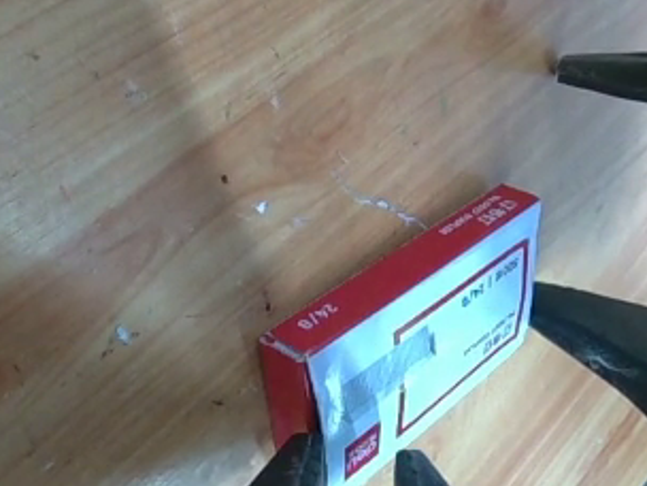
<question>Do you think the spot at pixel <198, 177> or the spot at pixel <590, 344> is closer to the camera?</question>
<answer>The spot at pixel <198, 177></answer>
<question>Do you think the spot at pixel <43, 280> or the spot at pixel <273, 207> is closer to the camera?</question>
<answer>The spot at pixel <43, 280></answer>
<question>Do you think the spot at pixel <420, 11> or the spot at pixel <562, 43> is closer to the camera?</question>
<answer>The spot at pixel <420, 11></answer>
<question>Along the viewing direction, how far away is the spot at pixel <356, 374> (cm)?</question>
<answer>14.5 cm</answer>
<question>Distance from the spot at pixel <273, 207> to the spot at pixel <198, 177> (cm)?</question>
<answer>1.7 cm</answer>
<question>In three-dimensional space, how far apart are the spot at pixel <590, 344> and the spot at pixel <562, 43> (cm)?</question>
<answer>6.6 cm</answer>
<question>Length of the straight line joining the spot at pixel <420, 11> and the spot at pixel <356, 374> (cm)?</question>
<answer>6.3 cm</answer>
